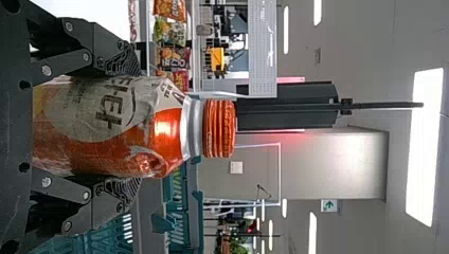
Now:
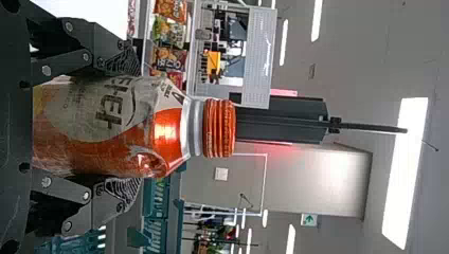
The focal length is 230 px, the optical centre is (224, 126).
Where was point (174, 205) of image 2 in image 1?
[193, 197]
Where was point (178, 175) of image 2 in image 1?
[193, 167]
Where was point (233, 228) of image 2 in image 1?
[253, 221]
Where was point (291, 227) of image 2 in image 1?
[312, 214]
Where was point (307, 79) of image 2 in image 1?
[314, 64]
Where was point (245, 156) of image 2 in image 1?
[257, 147]
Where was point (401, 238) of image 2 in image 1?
[427, 216]
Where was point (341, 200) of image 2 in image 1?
[360, 182]
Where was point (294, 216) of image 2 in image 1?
[314, 203]
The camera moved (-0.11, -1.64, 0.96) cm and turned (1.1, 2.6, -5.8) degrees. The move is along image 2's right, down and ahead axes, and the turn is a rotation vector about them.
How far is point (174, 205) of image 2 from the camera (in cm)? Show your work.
Match in image 1: (193, 197)
Lens distortion: small
Corrected for the turn = (193, 197) rotated by (-1.1, -2.6, 5.8) degrees = (175, 198)
Parallax in y = 198 - 205 = -7 px, too small to triangulate
Depth by eye ~ 60.4 cm
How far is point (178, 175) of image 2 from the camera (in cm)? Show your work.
Match in image 1: (193, 167)
Lens distortion: small
Corrected for the turn = (193, 167) rotated by (-1.1, -2.6, 5.8) degrees = (178, 168)
Parallax in y = 168 - 175 = -7 px, too small to triangulate
Depth by eye ~ 59.9 cm
